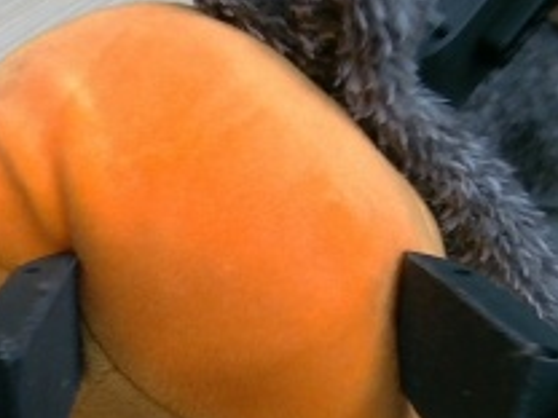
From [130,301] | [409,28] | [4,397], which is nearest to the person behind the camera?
[4,397]

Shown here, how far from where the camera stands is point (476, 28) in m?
0.12

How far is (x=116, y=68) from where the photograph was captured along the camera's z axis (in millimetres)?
93

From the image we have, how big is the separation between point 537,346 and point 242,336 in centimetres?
4.7

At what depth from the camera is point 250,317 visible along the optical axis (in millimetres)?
101

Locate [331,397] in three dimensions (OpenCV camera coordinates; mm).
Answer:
(8, 30, 93)

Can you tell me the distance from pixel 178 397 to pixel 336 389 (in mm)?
25

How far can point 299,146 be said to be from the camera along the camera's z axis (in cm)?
10.6

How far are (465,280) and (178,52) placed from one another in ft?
0.20

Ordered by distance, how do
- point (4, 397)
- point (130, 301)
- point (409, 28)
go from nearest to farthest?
point (4, 397) < point (130, 301) < point (409, 28)

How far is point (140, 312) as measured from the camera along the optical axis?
0.09 m

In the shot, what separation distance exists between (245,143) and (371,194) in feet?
0.08

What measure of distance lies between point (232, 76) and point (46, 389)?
0.06 m

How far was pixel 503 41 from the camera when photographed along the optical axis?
0.399 ft

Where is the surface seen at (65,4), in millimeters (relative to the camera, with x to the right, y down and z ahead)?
(-142, -136, 380)

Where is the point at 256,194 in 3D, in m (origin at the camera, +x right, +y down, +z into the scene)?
(-0.004, -0.002, 0.103)

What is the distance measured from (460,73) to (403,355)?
2.31 inches

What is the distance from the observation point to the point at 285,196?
10.4 centimetres

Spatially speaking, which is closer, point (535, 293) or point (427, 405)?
point (427, 405)

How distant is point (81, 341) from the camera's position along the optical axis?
0.09 m

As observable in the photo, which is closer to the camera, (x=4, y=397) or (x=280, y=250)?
(x=4, y=397)

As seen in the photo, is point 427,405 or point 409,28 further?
point 409,28

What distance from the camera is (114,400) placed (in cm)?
9.4
